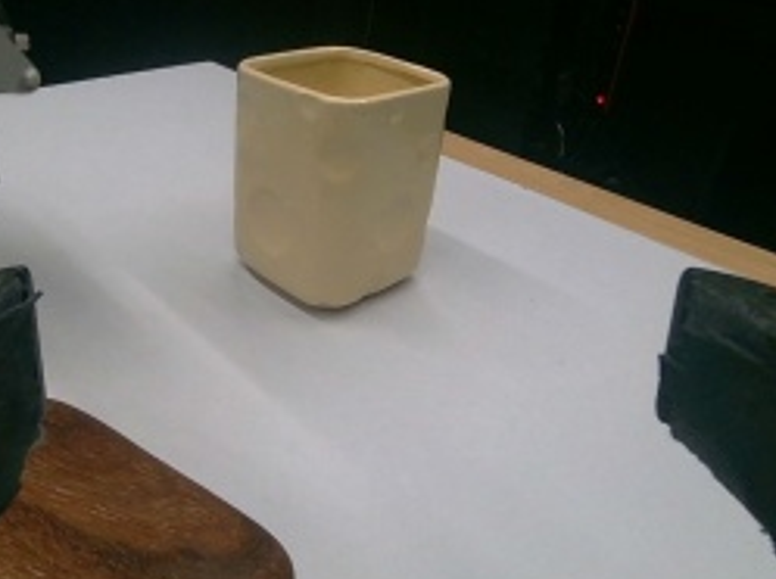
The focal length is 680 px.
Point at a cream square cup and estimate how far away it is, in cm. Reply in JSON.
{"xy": [341, 107], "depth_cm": 27.9}
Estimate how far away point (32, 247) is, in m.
0.38
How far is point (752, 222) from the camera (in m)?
1.60
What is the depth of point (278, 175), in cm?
31.4
